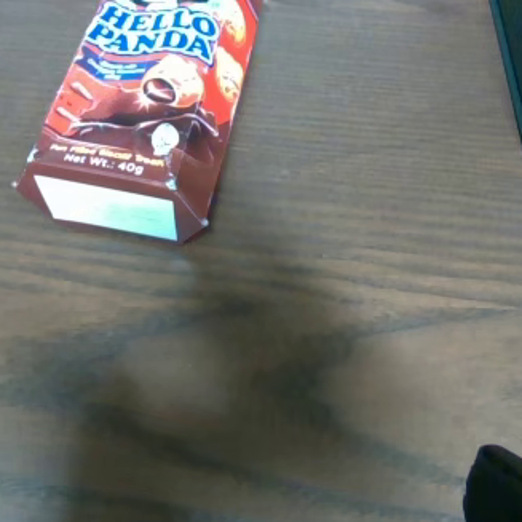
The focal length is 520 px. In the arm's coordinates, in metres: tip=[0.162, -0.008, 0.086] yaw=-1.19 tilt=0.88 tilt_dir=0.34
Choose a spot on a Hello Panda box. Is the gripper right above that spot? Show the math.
Hello Panda box: at (149, 109)
Going straight down, the gripper lands at: (207, 495)
Offset right in the picture ≈ -0.026 m
Offset up in the picture ≈ 0.135 m
Picture right, in the arm's axes = (cos(yaw), sin(yaw)) = (cos(-1.19), sin(-1.19)) = (0.372, -0.928)
Picture up, in the arm's axes = (-sin(yaw), cos(yaw)) = (0.928, 0.372)
Move = offset right × picture right + offset up × picture up = -0.026 × (0.372, -0.928) + 0.135 × (0.928, 0.372) = (0.116, 0.074) m
New position = tip + move = (0.162, -0.008) + (0.116, 0.074) = (0.278, 0.066) m
Distance to move = √(0.116² + 0.074²) = 0.138 m
Lined up (within 0.02 m)? 0.138 ≥ 0.02, so no
